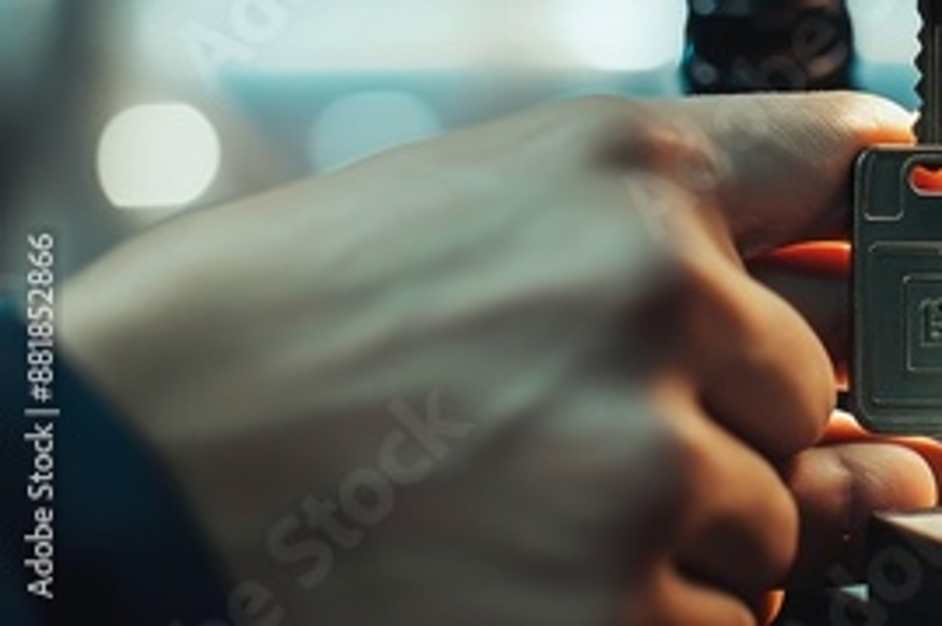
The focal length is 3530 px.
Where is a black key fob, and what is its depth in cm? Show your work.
Position in the image: (933, 292)
Edges: (933, 148), (933, 431)
Apparent span = 431 − 148 = 283 px
Actual span ≈ 4.4 cm
Distance = focal length × actual span / apparent span = 3530 × 4.4 / 283 = 54.9 cm
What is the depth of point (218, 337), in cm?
54.0
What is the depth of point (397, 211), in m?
0.546
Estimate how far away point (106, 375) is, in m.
0.539
